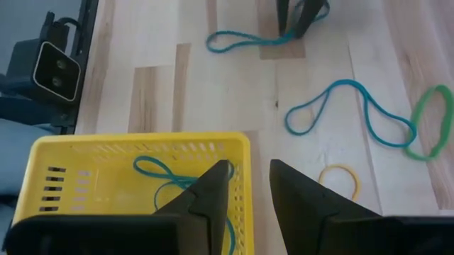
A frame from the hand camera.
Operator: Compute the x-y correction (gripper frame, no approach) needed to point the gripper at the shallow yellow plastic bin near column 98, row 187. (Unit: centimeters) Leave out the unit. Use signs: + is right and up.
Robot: (-12.5, -6.3)
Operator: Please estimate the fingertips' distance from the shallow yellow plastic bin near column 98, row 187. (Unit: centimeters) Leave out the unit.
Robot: 15.8
